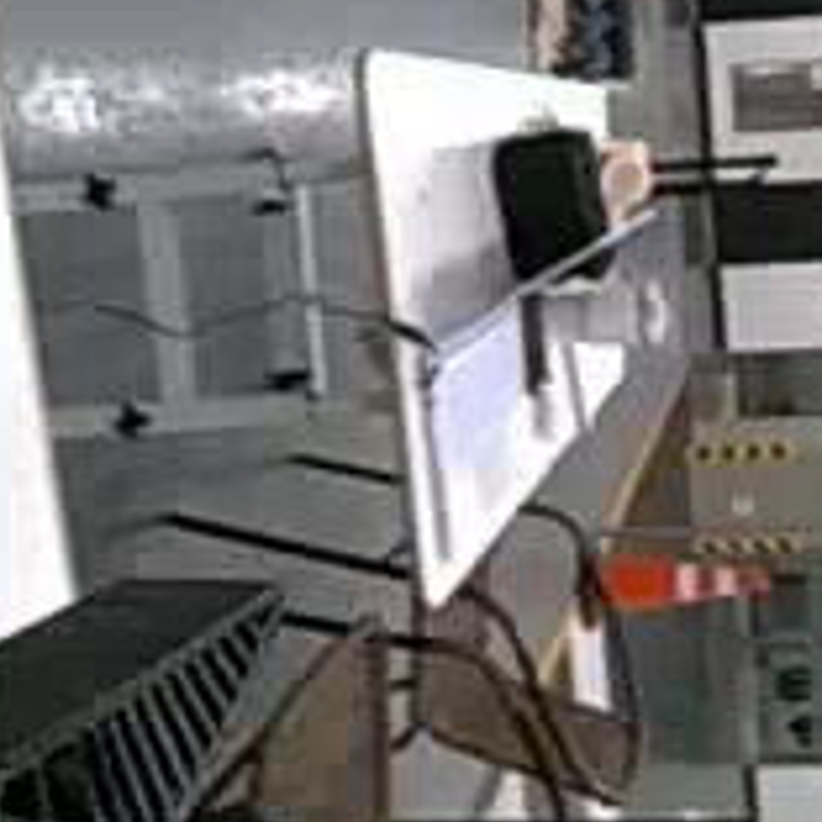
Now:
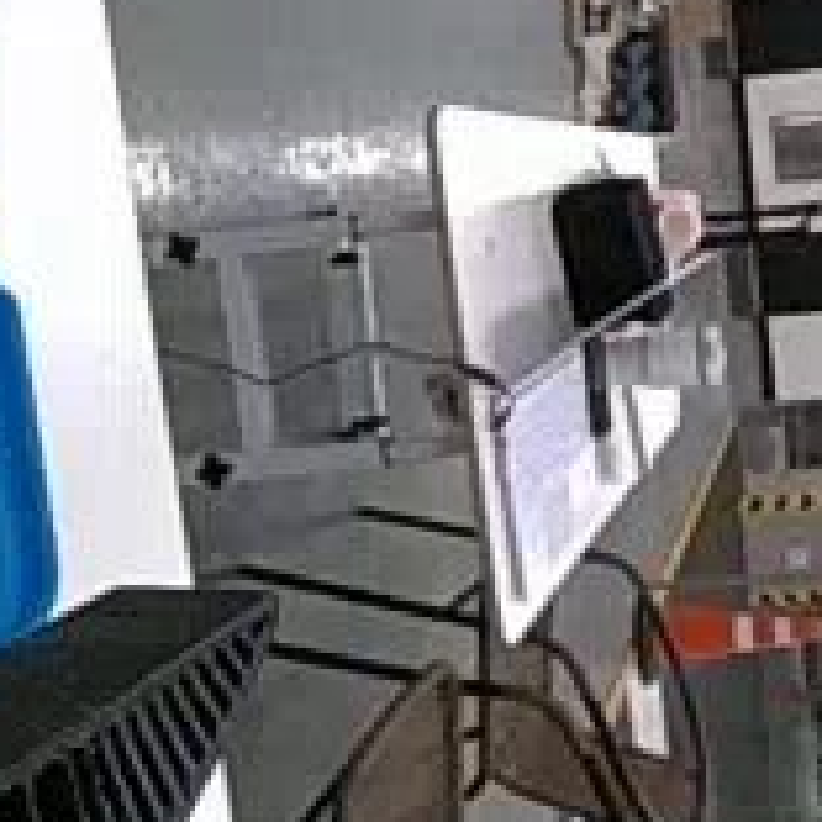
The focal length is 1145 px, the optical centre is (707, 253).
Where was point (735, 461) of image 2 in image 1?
[685, 409]
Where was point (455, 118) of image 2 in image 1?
[388, 65]
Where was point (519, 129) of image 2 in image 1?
[457, 77]
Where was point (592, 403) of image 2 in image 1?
[529, 359]
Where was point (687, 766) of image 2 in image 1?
[622, 719]
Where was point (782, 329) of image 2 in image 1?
[735, 280]
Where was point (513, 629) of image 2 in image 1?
[439, 589]
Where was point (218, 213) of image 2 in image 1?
[151, 150]
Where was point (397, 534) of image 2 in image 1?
[334, 483]
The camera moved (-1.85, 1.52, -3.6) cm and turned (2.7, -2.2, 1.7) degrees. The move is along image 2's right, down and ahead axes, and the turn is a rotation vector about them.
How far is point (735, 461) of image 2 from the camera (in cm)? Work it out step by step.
In image 1: (685, 409)
Lens distortion: small
Without the rotation = (685, 409) rotated by (-2.7, 2.2, -1.7) degrees = (734, 464)
Disparity in y = 464 − 461 = 3 px, too small to triangulate
Depth ≈ 948.1 cm
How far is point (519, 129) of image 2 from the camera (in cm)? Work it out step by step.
In image 1: (457, 77)
Lens distortion: small
Without the rotation = (457, 77) rotated by (-2.7, 2.2, -1.7) degrees = (500, 140)
Disparity in x = 500 − 519 = -19 px
Pixels from centre = 500 − 707 = -207 px
Depth = (focal length × move right − pixels from centre × move ahead) ÷ disparity = (1145 × (-1.85) − (-207) × (-3.6)) ÷ (-19) = (-2118.25 − 745.2) ÷ (-19) = -2863.45 ÷ (-19) = 150.7 cm
